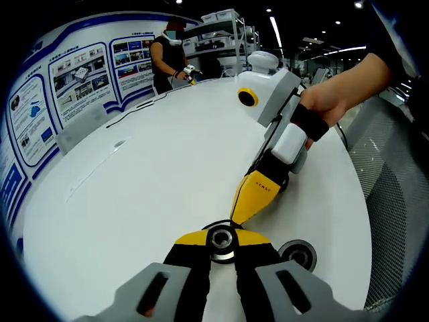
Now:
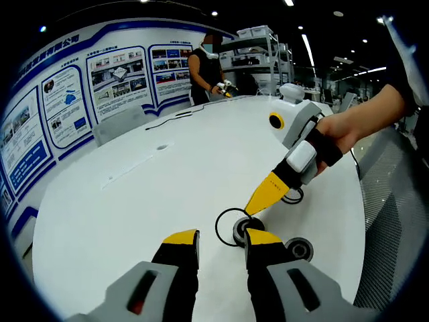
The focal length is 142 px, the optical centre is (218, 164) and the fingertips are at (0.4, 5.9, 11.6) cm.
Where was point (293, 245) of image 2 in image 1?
[290, 252]
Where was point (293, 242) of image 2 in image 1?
[289, 247]
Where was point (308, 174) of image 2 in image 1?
[299, 163]
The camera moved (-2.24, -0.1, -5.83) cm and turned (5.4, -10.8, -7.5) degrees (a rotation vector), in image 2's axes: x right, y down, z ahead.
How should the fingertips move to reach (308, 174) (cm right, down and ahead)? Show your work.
Same point in image 1: (299, 163)
Lens distortion: too large to triangulate
Depth by eye ≈ 13.9 cm
Right of the camera ≈ 10.3 cm
Down from the camera ≈ 1.2 cm
From the fingertips = (right, down, depth) - fingertips = (10.3, 1.2, 13.9) - (0.4, 5.9, 11.6) = (9.9, -4.7, 2.3) cm
If I closed now, would that point be between the fingertips? no
